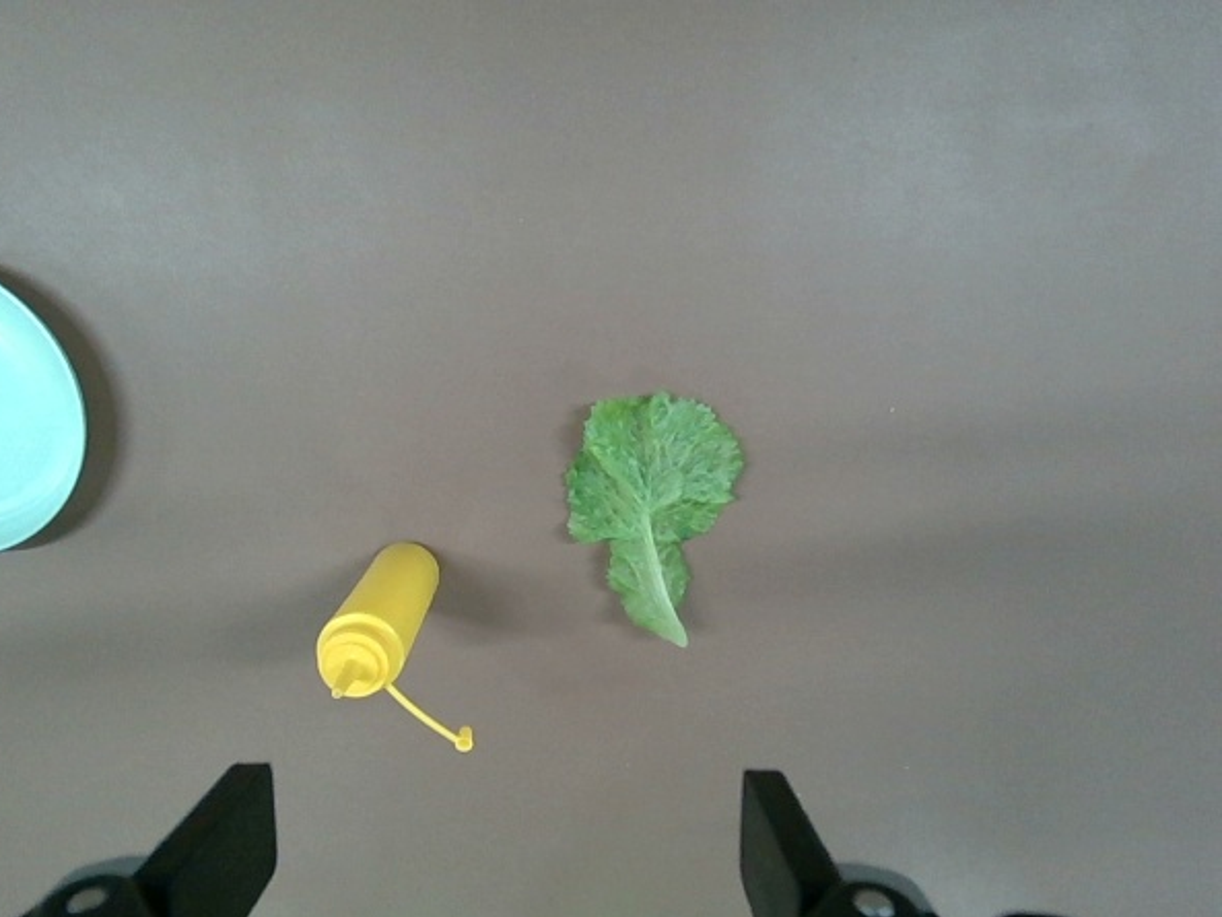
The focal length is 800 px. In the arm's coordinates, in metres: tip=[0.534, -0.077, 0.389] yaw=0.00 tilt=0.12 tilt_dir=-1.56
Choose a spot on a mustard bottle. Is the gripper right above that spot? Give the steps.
Mustard bottle: at (378, 621)
Going straight down, the gripper lands at: (544, 453)
Offset right in the image ≈ -0.089 m
Offset up in the image ≈ -0.068 m
Image right, in the arm's axes = (cos(yaw), sin(yaw)) = (cos(0.00), sin(0.00)) = (1.000, 0.000)
Image up, in the arm's axes = (-sin(yaw), cos(yaw)) = (0.000, 1.000)
Move = offset right · image right + offset up · image up = -0.089 · (1.000, 0.000) + (-0.068) · (0.000, 1.000) = (-0.089, -0.068) m
Goal = tip + move = (0.534, -0.077) + (-0.089, -0.068) = (0.445, -0.145) m
Length of the move = √((-0.089)² + (-0.068)²) = 0.112 m
Lined up (within 0.02 m)? 0.112 ≥ 0.02, so no
